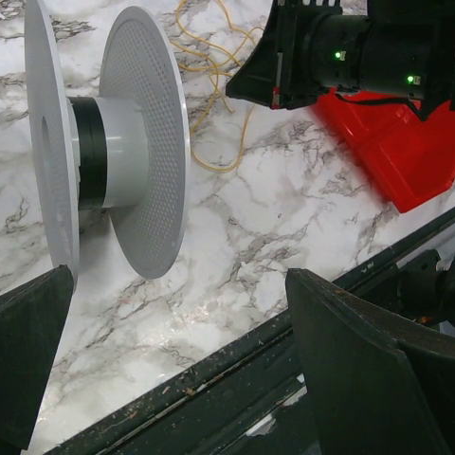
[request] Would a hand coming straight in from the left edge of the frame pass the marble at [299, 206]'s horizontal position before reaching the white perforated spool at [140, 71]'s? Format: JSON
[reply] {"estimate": "no"}
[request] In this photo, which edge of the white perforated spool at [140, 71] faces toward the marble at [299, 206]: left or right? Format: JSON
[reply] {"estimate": "right"}
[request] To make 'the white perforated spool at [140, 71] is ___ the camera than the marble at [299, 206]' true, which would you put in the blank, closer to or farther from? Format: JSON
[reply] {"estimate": "closer to"}
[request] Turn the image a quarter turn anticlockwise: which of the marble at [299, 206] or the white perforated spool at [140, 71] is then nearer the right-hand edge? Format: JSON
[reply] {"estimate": "the marble"}
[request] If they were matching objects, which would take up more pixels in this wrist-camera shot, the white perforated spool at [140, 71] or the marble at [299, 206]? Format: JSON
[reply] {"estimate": "the white perforated spool"}
